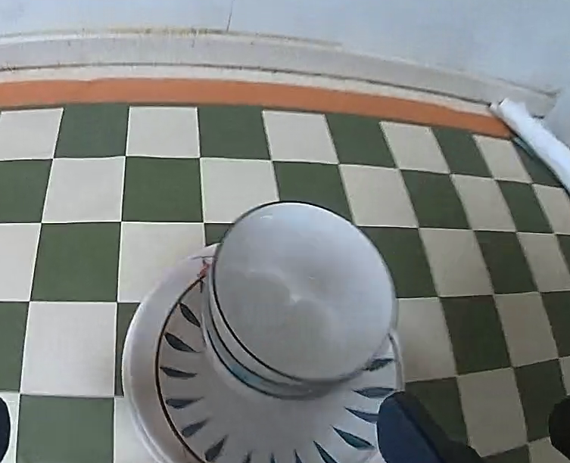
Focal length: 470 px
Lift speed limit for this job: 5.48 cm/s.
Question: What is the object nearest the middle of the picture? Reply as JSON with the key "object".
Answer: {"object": "bowl or cup"}

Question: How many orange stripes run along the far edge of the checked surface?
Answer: There is one orange stripe.

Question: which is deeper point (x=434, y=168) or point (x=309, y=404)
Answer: point (x=434, y=168)

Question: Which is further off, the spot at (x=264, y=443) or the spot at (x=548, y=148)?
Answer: spot at (x=548, y=148)

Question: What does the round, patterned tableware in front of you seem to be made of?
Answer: It seems to be made of glazed ceramic.

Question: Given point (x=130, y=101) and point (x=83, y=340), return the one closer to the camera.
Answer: point (x=83, y=340)

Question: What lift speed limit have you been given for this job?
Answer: 5.48 cm/s

